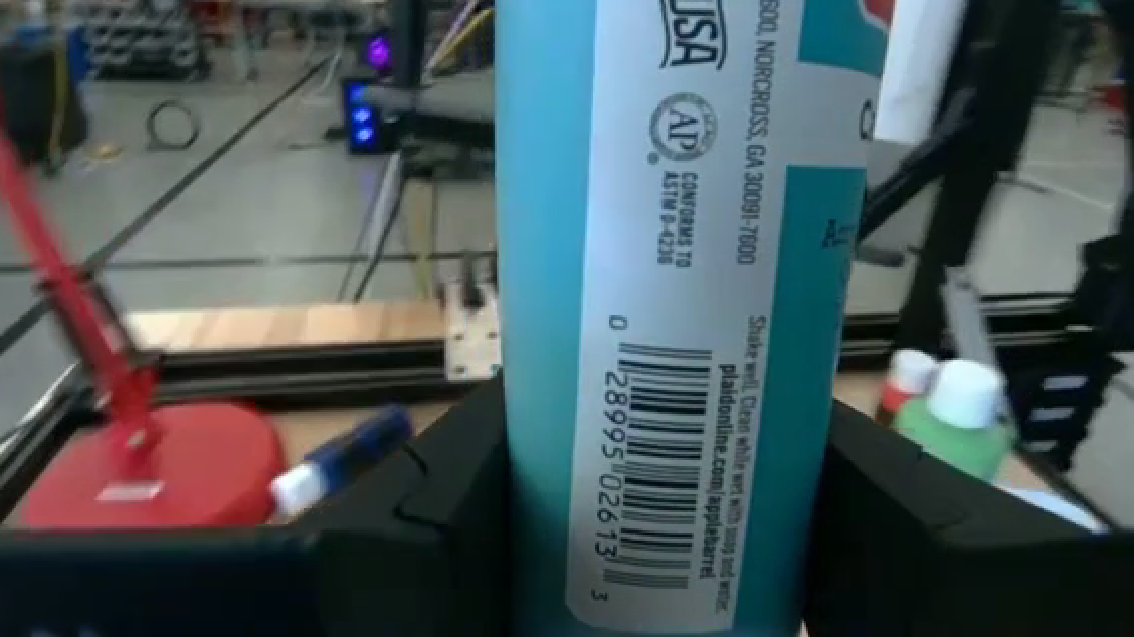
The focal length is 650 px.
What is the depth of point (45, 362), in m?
1.92
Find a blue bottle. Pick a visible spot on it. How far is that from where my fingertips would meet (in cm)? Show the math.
Where the fingertips would meet: at (643, 395), depth ≈ 11.0 cm
Blue bottle: at (694, 23), depth ≈ 6.1 cm
Ahead = object depth - fingertip depth = 6.1 - 11.0 = -4.9 cm
Right of the fingertips ≈ 0.0 cm
Down from the fingertips ≈ -4.3 cm
Straight-line distance = sqrt(ahead^2 + right^2 + down^2) = sqrt((-4.9)^2 + 0.0^2 + (-4.3)^2) = 6.5 cm
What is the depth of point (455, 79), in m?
1.05
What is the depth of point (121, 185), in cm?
323.7
